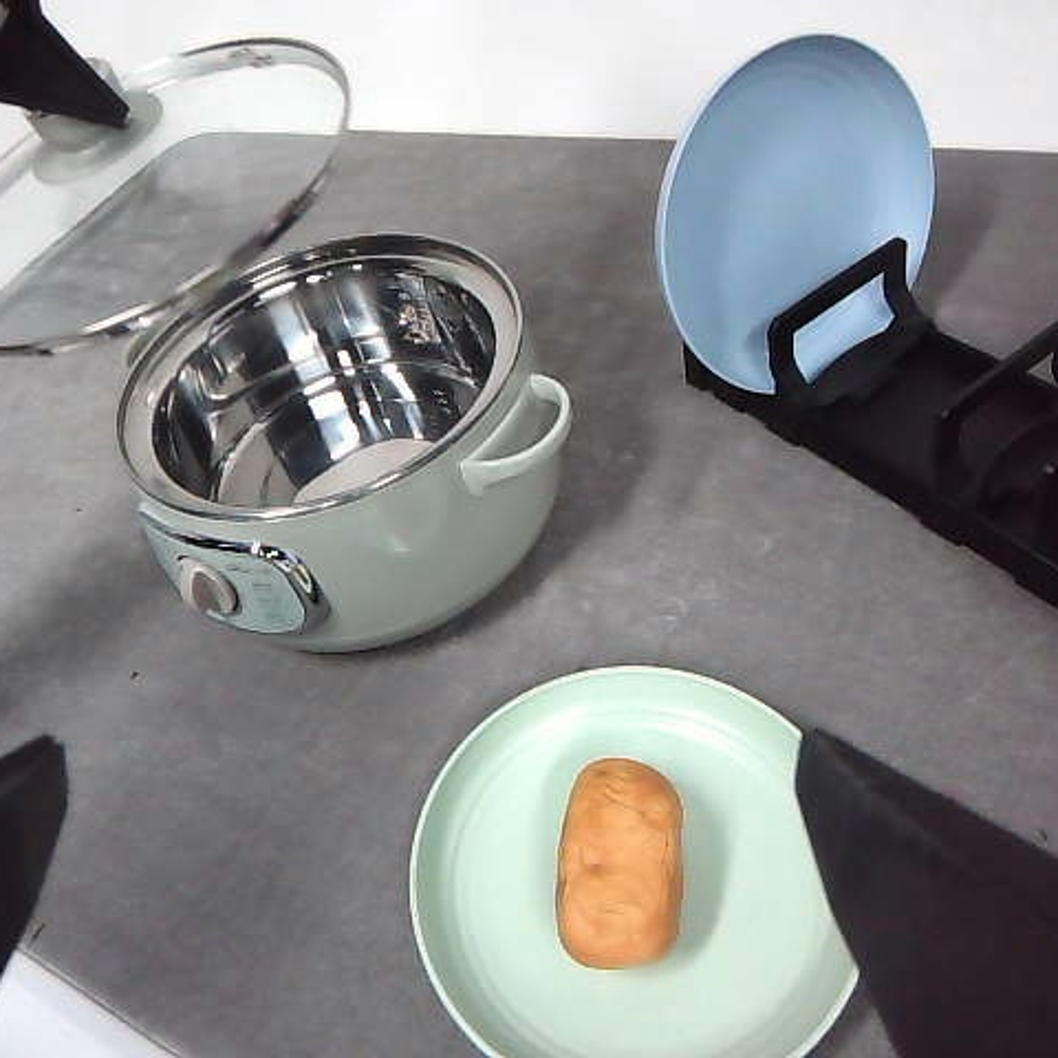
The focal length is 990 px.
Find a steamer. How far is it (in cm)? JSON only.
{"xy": [336, 441], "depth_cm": 67.4}
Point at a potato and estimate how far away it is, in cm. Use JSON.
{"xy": [620, 865], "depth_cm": 41.0}
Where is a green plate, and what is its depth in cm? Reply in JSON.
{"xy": [479, 882], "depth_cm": 46.8}
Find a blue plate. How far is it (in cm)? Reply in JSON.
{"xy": [796, 188], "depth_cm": 60.1}
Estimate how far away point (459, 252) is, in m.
0.591
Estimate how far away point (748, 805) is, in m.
0.463
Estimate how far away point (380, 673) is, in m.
0.573
